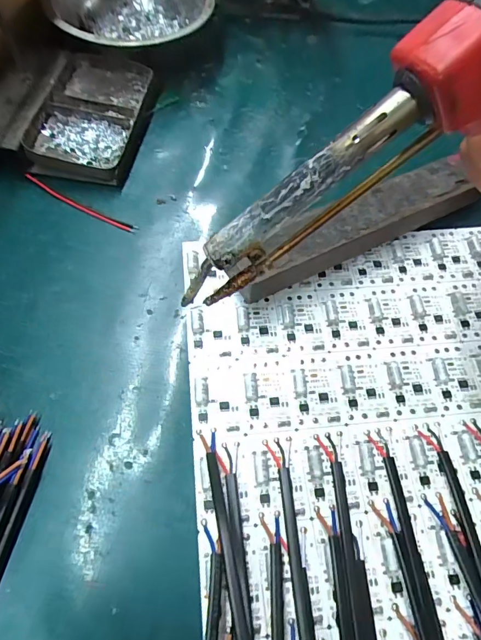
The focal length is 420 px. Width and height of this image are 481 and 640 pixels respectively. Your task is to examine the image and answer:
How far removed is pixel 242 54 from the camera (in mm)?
352

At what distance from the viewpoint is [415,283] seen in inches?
9.92

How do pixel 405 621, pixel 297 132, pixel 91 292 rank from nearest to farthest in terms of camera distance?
1. pixel 405 621
2. pixel 91 292
3. pixel 297 132

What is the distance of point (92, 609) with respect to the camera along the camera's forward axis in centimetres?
16.8

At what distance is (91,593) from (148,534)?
0.099 ft

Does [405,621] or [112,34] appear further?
[112,34]

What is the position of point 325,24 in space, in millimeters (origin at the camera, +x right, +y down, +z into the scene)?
(75, -263, 368)

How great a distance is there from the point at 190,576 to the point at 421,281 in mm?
201

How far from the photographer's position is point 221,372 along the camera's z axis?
218 millimetres

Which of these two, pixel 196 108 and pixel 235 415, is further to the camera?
pixel 196 108

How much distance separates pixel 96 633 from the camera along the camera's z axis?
0.539ft

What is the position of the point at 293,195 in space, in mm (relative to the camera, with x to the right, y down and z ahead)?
(18, -43, 142)

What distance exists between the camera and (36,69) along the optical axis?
0.294 meters

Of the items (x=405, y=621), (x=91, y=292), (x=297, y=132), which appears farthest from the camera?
(x=297, y=132)

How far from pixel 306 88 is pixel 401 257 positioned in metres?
0.176

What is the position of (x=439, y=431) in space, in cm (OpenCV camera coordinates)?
(10.0, 5.6, 20.9)

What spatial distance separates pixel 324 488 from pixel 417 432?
2.22 inches

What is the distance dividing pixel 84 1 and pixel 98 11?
0.48 inches

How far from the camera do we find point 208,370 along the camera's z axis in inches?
8.59

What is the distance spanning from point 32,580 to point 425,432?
0.622 feet

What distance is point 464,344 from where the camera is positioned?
0.233 meters

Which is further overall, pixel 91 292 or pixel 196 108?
pixel 196 108

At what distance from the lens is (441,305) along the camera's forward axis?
0.245 m
